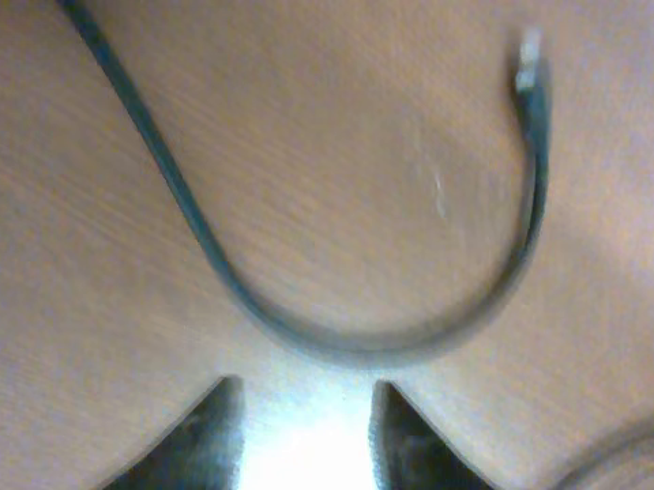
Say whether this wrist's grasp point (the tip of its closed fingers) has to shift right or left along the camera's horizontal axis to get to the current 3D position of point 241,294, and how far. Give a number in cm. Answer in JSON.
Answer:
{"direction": "left", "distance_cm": 3.1}

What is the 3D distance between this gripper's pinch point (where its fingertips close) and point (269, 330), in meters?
0.090

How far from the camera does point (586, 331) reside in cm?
24.9

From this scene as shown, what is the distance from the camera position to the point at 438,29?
0.615 feet

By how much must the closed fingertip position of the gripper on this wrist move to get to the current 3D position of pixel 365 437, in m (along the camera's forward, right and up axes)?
(0.114, 0.022, -0.057)

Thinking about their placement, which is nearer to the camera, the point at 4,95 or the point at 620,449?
the point at 4,95

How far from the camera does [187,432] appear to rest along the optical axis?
0.224ft

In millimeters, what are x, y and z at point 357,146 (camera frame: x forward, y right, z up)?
(183, 13, 41)

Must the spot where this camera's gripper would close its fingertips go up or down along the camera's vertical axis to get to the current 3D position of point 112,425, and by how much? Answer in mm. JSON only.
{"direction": "down", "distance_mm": 35}

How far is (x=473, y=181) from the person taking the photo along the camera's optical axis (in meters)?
0.206

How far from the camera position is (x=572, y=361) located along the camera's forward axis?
0.249 meters

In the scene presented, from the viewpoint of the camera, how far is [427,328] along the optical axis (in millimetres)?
211

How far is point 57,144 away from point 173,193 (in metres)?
0.040

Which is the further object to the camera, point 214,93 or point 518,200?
point 518,200

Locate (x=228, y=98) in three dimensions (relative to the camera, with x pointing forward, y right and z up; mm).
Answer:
(162, -37, 54)

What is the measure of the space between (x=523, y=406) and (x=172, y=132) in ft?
0.735

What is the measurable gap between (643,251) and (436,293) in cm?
13.8

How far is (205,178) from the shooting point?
164 millimetres

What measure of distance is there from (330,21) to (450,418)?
7.61 inches

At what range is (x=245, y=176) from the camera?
0.555 ft

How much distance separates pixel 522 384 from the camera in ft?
0.784

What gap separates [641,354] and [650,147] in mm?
123

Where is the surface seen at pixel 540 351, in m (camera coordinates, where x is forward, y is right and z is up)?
(0.239, 0.115, -0.058)

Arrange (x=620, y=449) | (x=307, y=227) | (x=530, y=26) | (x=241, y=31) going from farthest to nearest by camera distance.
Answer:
1. (x=620, y=449)
2. (x=530, y=26)
3. (x=307, y=227)
4. (x=241, y=31)

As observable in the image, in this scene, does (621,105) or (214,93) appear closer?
(214,93)

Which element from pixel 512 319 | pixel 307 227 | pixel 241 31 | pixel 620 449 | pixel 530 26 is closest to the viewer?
pixel 241 31

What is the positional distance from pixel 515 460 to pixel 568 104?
0.192m
